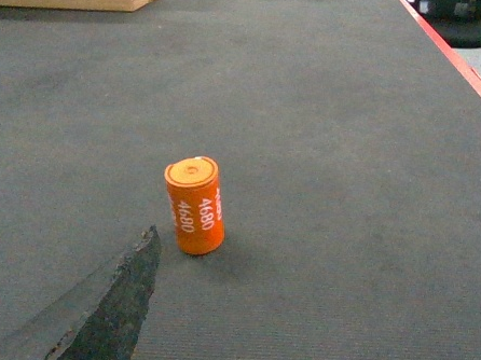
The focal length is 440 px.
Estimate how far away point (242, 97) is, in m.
0.710
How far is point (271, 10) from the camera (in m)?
1.226
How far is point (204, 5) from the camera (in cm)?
124.7
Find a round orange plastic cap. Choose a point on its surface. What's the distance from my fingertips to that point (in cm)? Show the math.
Where the fingertips would meet: at (323, 248), depth ≈ 10.1 cm
Round orange plastic cap: at (187, 172), depth ≈ 37.0 cm
Forward = object depth - fingertip depth = 37.0 - 10.1 = 26.9 cm
Right of the fingertips ≈ -9.3 cm
Down from the fingertips ≈ -0.3 cm
Straight-line distance = √(forward² + right² + down²) = √(26.9² + (-9.3)² + (-0.3)²) = 28.5 cm
